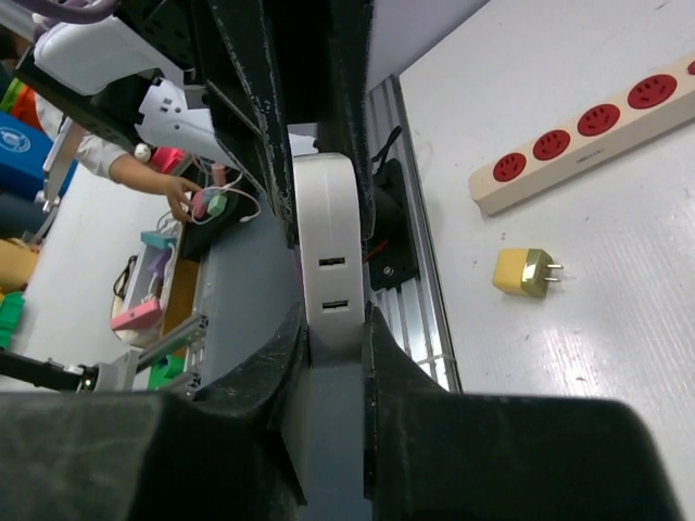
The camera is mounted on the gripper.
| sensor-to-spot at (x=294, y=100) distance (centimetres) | 17.3 |
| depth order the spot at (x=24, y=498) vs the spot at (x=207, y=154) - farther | spot at (x=207, y=154) |
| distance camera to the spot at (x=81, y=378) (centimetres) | 91.7 |
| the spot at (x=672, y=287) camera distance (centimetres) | 33.2 |
